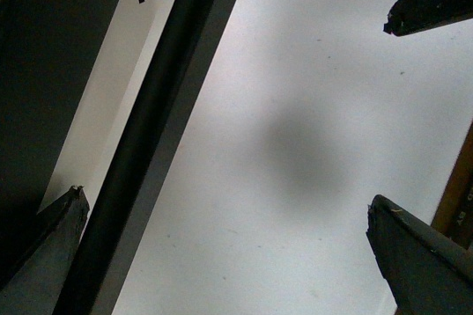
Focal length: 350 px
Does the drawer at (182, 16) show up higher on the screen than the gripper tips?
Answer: Yes.
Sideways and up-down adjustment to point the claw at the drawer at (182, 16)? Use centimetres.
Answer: Left by 1.1 cm, up by 4.9 cm.
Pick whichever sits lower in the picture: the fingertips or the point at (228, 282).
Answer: The point at (228, 282).
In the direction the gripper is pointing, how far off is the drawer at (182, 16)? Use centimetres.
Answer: Approximately 0.5 cm.
